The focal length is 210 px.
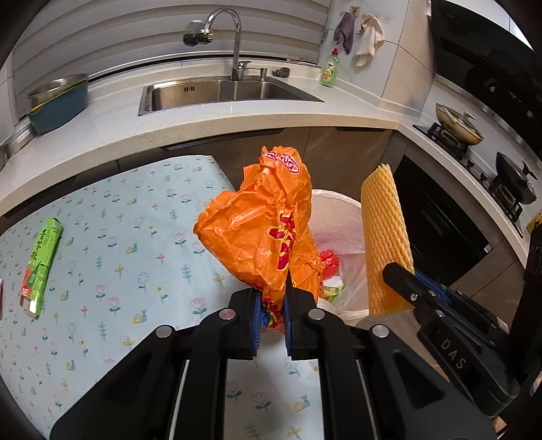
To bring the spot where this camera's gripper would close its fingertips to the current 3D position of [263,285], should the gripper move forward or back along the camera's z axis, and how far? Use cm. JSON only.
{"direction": "back", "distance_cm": 4.3}

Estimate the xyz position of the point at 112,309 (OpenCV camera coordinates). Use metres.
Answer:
(-0.187, 0.106, 0.175)

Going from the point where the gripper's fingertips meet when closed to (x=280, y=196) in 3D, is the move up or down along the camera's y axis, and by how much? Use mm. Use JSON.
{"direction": "up", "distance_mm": 45}

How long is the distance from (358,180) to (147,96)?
37.41 inches

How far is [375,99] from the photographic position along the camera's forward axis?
0.771 meters

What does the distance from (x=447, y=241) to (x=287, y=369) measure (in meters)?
0.913

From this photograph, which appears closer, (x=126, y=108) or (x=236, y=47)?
(x=126, y=108)

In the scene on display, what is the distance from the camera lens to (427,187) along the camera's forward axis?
0.714 metres

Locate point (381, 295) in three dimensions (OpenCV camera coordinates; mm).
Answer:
(93, 64, 151)

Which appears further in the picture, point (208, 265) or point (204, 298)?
point (208, 265)

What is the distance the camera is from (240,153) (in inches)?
19.70

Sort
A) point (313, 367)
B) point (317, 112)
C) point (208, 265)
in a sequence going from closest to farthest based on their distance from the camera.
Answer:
point (313, 367)
point (208, 265)
point (317, 112)

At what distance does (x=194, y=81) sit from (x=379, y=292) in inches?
36.21

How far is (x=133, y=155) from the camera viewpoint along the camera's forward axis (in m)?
0.348

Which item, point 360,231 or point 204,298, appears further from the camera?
point 360,231

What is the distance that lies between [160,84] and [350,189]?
97.9 centimetres

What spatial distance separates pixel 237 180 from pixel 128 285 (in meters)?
0.416

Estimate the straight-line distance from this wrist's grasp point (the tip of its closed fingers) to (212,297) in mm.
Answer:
119

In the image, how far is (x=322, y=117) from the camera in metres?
0.520

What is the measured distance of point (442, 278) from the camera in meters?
0.724

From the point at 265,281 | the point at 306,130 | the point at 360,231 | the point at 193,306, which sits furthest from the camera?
the point at 306,130

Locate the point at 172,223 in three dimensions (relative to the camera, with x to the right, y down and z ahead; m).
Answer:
(-0.141, 0.006, 0.273)

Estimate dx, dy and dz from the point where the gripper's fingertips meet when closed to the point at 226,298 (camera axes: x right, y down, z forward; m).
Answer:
(-0.050, 0.053, 0.087)

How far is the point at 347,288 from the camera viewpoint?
0.444 m

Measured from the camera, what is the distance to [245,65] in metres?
0.702

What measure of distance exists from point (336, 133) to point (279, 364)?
0.644 metres

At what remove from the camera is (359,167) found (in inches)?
33.24
